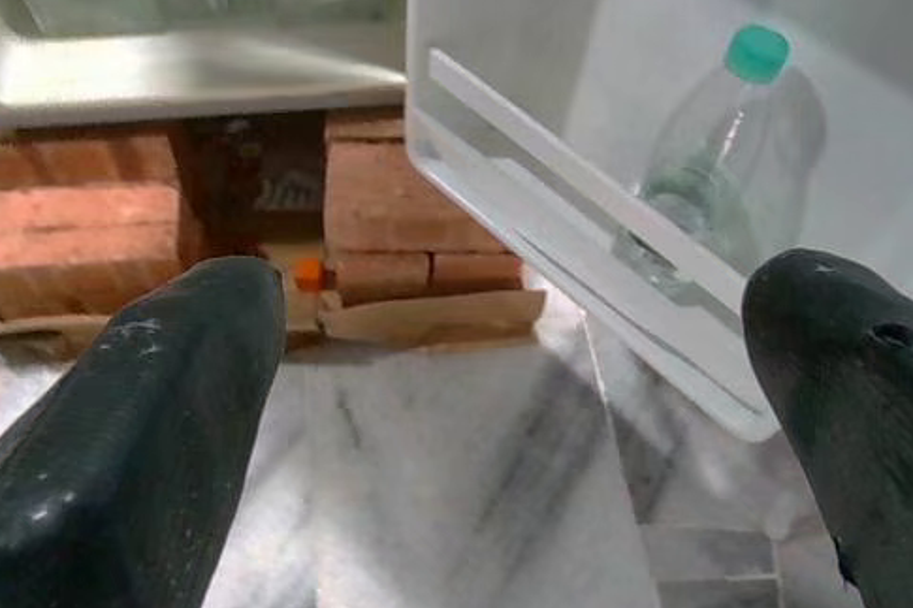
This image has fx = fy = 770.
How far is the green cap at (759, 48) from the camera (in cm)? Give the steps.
Actual size ~ 2.8 cm
Endpoints: (744, 80), (770, 28)
Apparent size = sqrt((770 - 744)**2 + (80 - 28)**2) = 58 px
Depth = focal length * actual size / apparent size = 770 * 2.8 / 58 = 37.2 cm
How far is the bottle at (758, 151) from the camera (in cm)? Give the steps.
Actual size ~ 8.3 cm
Endpoints: (687, 98), (804, 186)
Apparent size = sqrt((804 - 687)**2 + (186 - 98)**2) = 146 px
Depth = focal length * actual size / apparent size = 770 * 8.3 / 146 = 43.8 cm
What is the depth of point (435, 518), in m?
0.78
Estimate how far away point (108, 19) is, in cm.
74.4
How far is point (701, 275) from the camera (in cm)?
45.8
